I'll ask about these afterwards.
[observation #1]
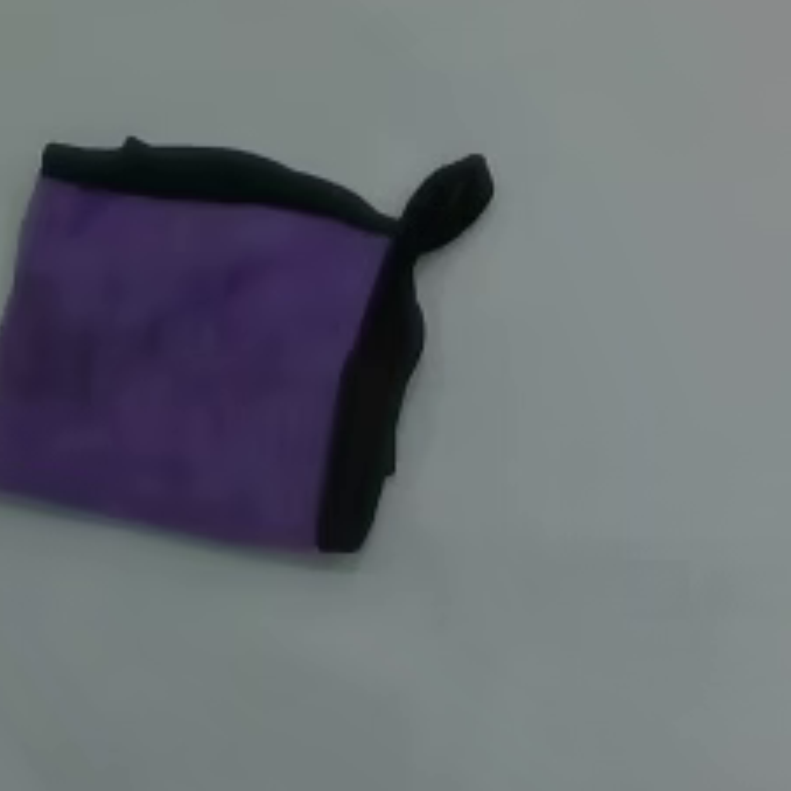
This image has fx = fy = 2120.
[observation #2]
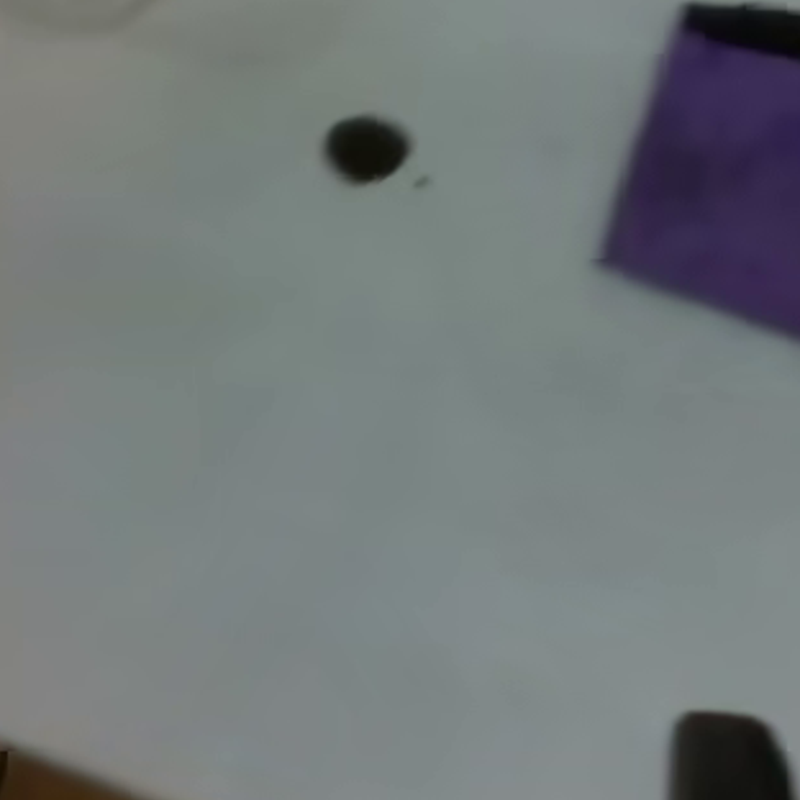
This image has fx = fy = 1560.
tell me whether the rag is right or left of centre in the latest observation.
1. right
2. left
1. right

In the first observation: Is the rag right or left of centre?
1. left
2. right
1. left

